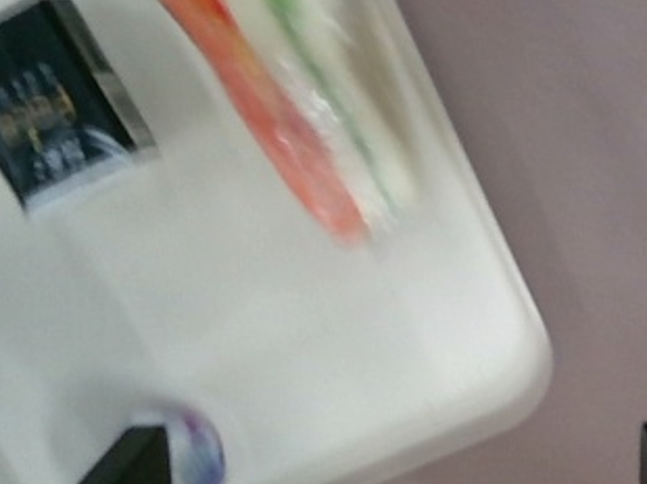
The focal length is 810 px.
does the sandwich at x=289, y=69 sit further than 14 in away from the lens
(Y/N) N
does pixel x=604, y=65 sit further than 6 in away from the lens
(Y/N) Y
does the small black packet at x=40, y=101 sit further than 30 in away from the lens
(Y/N) N
does pixel x=468, y=249 sit further than 7 in away from the lens
(Y/N) Y
does pixel x=382, y=55 sit further than 20 in away from the lens
(Y/N) N
does pixel x=76, y=218 sit further than 30 in away from the lens
(Y/N) N
